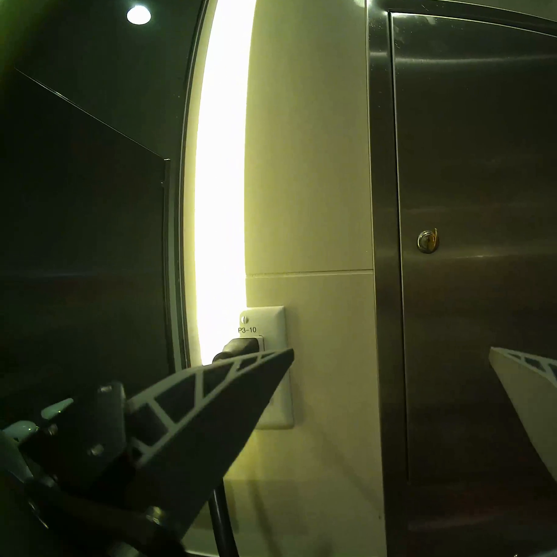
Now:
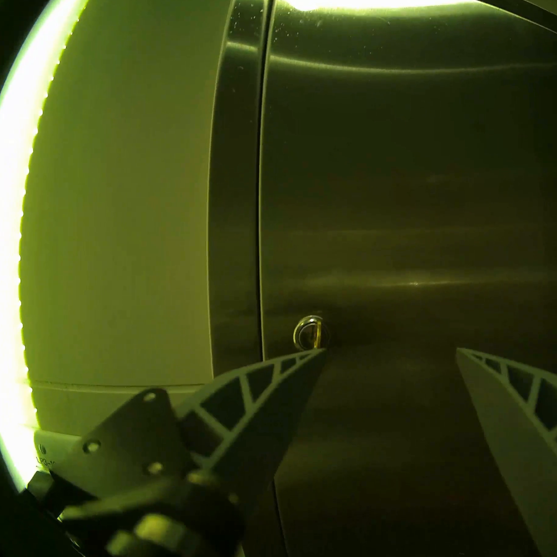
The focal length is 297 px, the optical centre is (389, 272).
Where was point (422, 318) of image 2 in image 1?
[490, 236]
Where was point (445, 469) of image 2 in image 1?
[506, 335]
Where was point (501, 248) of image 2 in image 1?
[541, 195]
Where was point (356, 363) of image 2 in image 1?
[451, 260]
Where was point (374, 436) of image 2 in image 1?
[462, 306]
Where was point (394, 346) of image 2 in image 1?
[473, 252]
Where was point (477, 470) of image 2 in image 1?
[529, 341]
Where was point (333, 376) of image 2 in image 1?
[438, 266]
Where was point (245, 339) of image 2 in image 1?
[391, 243]
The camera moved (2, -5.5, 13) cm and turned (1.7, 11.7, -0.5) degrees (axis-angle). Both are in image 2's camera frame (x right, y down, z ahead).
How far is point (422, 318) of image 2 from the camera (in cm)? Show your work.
Same point in image 1: (490, 236)
Lens distortion: small
Corrected for the turn = (490, 236) rotated by (-1.7, -11.7, 0.5) degrees = (426, 247)
Shift in y = 247 - 318 = -71 px
Pixels from centre = 247 - 272 = -25 px
Depth = (focal length · move down - pixels from centre · move ahead) / shift = (297 · (-5.5) - (-25) · 13) / (-71) = (-1633.5 - (-325)) / (-71) = -1308.5 / (-71) = 18.4 cm
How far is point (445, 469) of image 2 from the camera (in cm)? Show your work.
Same point in image 1: (506, 335)
Lens distortion: too large to triangulate
Depth ≈ 18.5 cm
